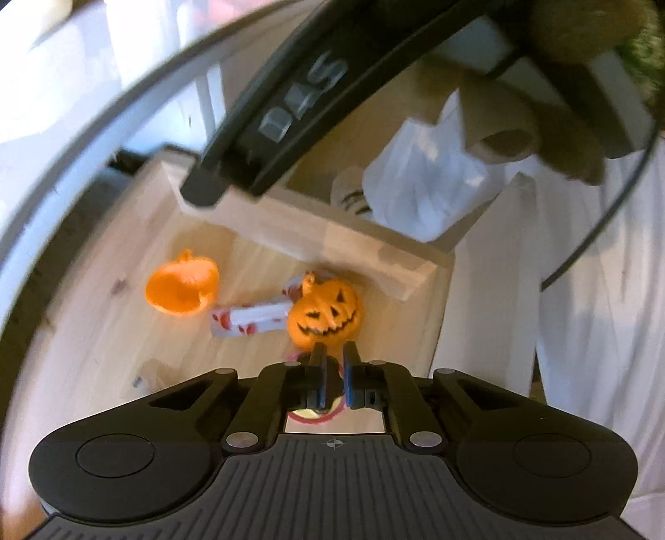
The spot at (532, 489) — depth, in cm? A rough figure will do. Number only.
4

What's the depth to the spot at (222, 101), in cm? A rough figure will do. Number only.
18

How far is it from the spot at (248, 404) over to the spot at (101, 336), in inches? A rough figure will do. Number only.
8

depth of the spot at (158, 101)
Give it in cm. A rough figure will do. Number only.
11

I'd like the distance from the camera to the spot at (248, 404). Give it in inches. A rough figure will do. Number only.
3

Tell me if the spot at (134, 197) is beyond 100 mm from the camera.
yes

